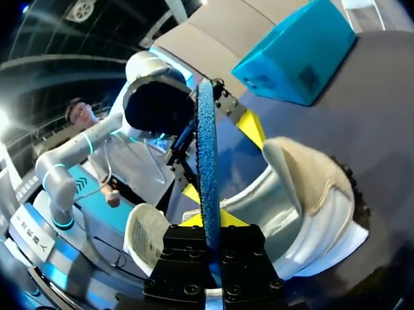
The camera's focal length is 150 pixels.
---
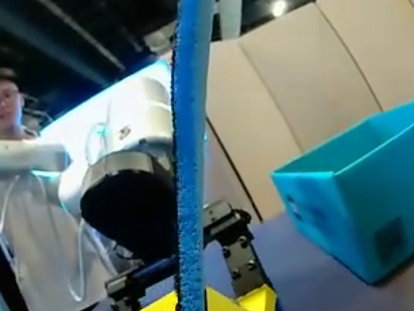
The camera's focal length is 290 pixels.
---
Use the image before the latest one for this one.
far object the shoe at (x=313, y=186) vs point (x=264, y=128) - point (x=264, y=128)
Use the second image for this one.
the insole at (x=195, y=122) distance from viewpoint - 0.066 m
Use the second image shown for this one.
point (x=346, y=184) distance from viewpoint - 0.267 m
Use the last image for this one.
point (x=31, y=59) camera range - 4.127 m
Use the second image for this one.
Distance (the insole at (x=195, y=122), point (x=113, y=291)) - 0.203 m
